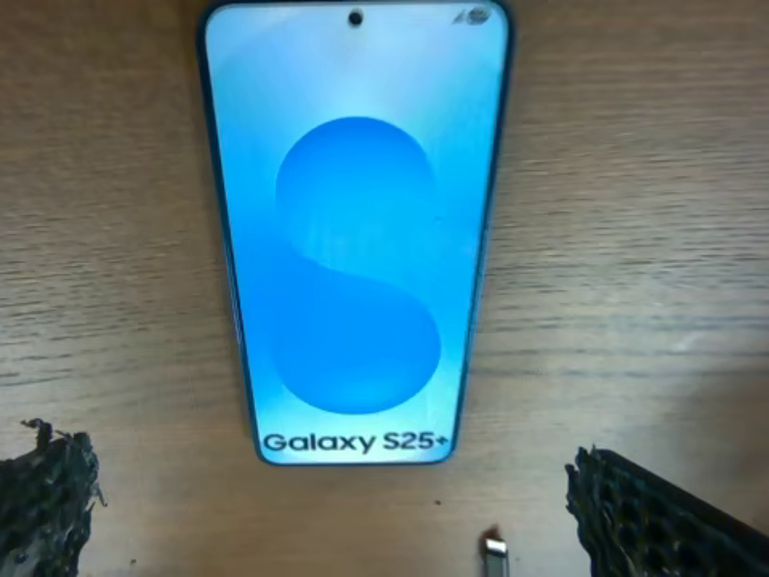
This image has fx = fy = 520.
<question>With depth held fixed, what translation aligns the gripper with the phone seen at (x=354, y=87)? Tell me briefly.</question>
<answer>I'd say 0.1 in to the right and 2.4 in up.</answer>
